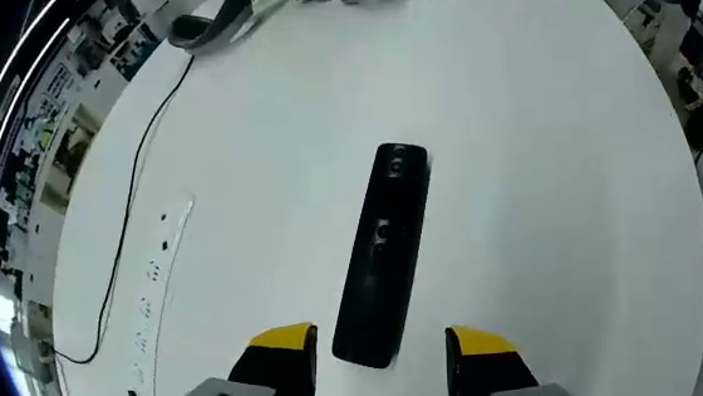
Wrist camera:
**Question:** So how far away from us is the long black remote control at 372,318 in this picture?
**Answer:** 5.6 inches

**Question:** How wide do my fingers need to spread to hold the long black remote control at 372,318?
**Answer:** 1.6 inches

